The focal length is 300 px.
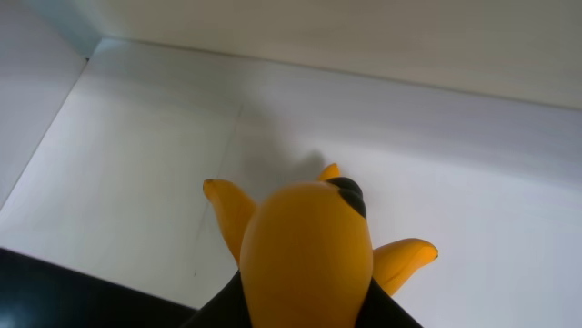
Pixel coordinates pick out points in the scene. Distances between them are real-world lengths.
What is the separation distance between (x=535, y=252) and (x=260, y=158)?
17.8 centimetres

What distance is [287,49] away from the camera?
222 millimetres

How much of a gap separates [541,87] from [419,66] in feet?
0.25

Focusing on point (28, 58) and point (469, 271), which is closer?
point (469, 271)

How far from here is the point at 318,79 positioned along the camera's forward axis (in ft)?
0.75

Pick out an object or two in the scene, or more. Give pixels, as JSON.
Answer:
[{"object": "smooth orange toy", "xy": [305, 246]}]

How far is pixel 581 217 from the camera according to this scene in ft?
0.58

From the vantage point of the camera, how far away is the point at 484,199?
18.5cm

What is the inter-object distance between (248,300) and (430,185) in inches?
6.43

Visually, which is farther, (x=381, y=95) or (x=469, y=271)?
(x=381, y=95)

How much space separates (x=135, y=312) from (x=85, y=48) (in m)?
0.23

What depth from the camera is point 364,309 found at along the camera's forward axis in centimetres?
6.4

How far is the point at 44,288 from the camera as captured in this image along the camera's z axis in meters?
0.20

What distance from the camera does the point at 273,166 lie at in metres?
0.21

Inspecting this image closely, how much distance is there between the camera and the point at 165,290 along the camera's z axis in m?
0.19

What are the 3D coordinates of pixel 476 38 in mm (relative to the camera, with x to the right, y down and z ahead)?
(113, -74, 172)

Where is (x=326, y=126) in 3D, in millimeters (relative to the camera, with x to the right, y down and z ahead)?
(30, -28, 216)

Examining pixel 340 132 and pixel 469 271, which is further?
pixel 340 132
